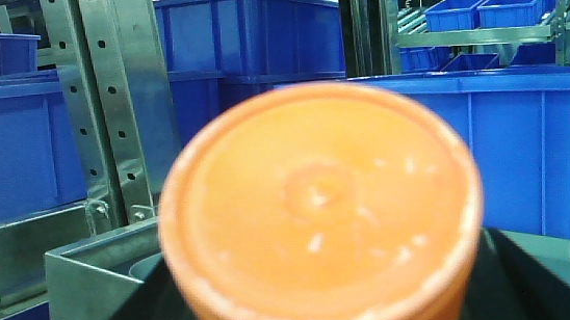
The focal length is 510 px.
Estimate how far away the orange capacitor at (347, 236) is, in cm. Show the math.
True size: about 4.8 cm
Endpoints: (159, 236), (478, 236)
Size in the image = 478 - 159 = 319 px
Depth = focal length * true size / size in the image = 510 * 4.8 / 319 = 7.7 cm
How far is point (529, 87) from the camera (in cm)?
47.2
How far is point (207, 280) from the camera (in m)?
0.07
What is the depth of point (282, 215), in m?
0.08
